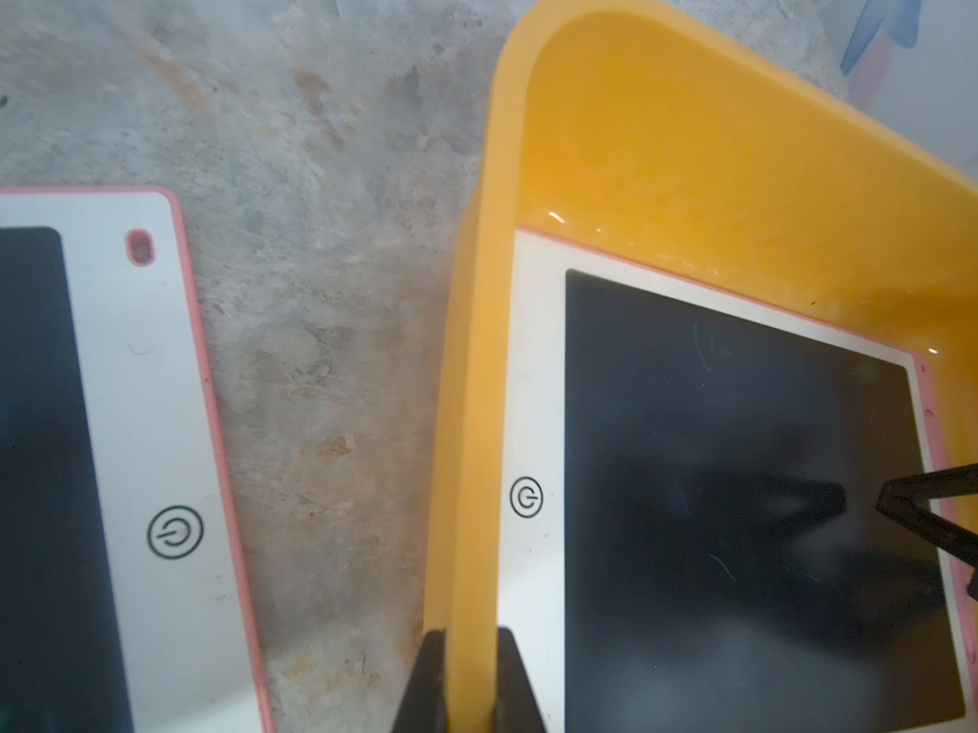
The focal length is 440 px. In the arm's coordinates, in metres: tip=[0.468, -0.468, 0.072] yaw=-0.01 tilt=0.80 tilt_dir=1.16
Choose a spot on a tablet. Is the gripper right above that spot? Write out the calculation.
Tablet: pixel (49, 649)
Where the gripper would land: (408, 607)
Offset right in the picture ~ -0.088 m
Offset up in the picture ~ -0.002 m
Picture right, in the arm's axes = (cos(yaw), sin(yaw)) = (cos(-0.01), sin(-0.01)) = (1.000, -0.010)
Picture up, in the arm's axes = (-sin(yaw), cos(yaw)) = (0.010, 1.000)
Move = offset right * picture right + offset up * picture up = -0.088 * (1.000, -0.010) + (-0.002) * (0.010, 1.000) = (-0.088, -0.001) m
Target = tip + move = (0.468, -0.468) + (-0.088, -0.001) = (0.380, -0.469) m
Length of the move = sqrt((-0.088)**2 + (-0.001)**2) = 0.088 m
Lined up (within 0.02 m)? 0.088 >= 0.02, so no
